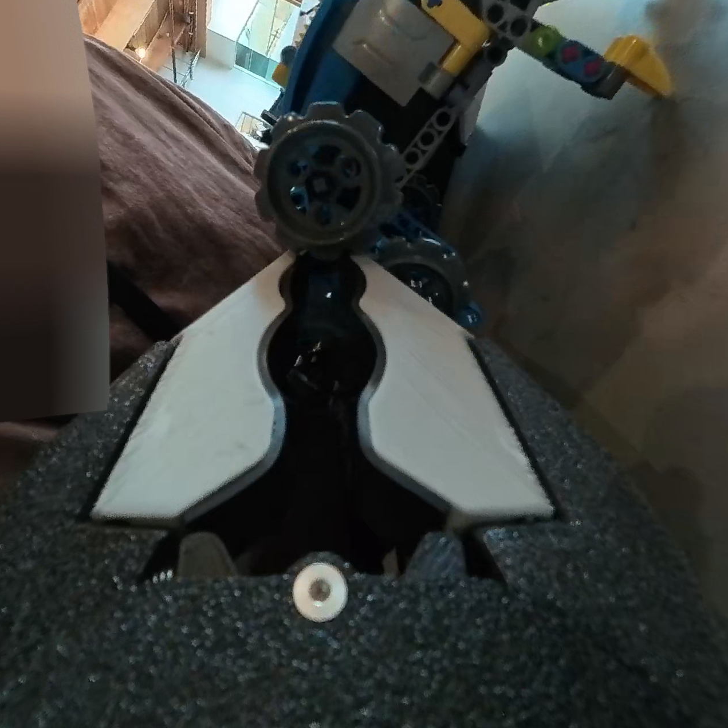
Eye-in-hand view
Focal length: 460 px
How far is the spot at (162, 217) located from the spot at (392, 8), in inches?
8.2
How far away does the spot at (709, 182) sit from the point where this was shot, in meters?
0.119
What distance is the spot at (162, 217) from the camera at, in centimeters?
28.1
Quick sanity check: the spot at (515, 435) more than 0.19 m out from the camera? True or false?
false
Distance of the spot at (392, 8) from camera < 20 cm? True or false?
true
